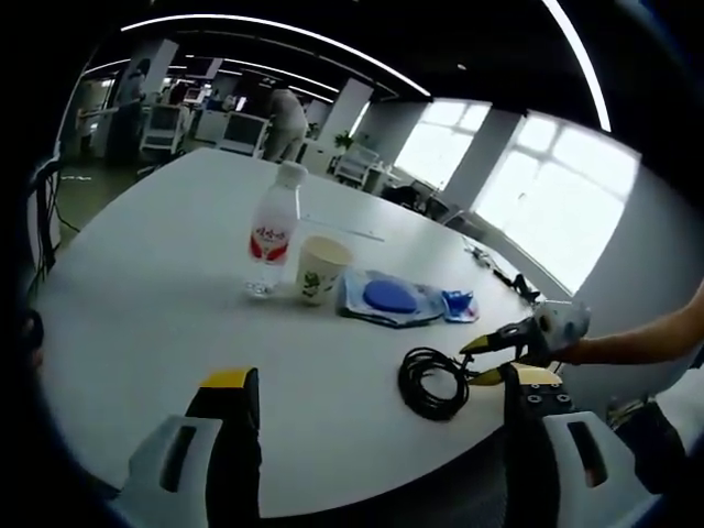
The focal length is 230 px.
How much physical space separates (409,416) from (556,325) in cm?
22.1

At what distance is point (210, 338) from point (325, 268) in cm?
16.5

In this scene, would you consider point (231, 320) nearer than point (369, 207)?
Yes

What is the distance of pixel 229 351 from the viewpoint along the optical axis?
19.9cm

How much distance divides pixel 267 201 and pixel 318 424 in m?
0.23

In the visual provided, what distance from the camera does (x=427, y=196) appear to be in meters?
2.81

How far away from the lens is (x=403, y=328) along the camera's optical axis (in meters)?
0.38

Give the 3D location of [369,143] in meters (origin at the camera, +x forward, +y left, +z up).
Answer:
(5.092, 0.147, 3.122)

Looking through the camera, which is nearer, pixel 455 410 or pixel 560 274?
pixel 455 410

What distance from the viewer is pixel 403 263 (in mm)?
612

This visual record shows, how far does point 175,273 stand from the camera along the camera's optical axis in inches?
8.99

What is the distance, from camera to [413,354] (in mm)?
323

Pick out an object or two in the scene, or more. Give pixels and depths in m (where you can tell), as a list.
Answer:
- water bottle [271,231]
- white table [143,286]
- paper cup [321,268]: 0.291 m

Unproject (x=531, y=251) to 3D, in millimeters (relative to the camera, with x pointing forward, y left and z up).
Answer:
(2083, -1677, 214)

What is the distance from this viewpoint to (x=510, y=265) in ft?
5.62

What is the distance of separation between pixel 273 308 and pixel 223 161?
0.76 meters

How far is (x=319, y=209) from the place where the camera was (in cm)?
67.2

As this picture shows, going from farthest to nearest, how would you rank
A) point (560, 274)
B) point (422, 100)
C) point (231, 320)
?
point (422, 100) → point (560, 274) → point (231, 320)
